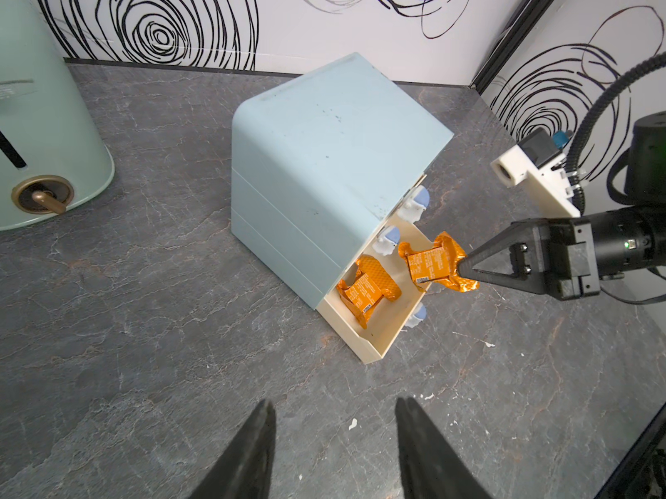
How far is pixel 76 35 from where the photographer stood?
0.392 m

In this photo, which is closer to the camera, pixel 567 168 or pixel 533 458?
pixel 567 168

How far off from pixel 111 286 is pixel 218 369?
12.8cm

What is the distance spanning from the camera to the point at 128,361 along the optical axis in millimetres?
249

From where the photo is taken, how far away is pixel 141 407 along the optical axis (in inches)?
9.34

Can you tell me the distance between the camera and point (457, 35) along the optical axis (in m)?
0.664

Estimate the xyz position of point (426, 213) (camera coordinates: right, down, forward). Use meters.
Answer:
(0.155, -0.056, 0.461)

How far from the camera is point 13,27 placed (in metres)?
0.182

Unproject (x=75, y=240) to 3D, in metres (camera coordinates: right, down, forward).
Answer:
(-0.256, -0.009, 0.280)

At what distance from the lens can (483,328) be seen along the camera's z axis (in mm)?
387

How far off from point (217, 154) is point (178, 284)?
7.08 inches

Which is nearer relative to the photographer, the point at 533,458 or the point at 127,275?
the point at 127,275

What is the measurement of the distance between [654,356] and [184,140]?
0.821 metres

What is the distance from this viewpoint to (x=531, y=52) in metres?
0.673

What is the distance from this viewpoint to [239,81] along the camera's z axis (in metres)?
0.465

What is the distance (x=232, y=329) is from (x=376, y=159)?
209 mm

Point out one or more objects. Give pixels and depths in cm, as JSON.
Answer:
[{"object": "pulled-out bottom drawer", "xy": [392, 337], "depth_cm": 28.5}]

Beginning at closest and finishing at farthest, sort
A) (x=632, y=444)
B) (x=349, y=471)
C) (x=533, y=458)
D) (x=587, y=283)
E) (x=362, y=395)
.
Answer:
(x=587, y=283)
(x=349, y=471)
(x=362, y=395)
(x=533, y=458)
(x=632, y=444)
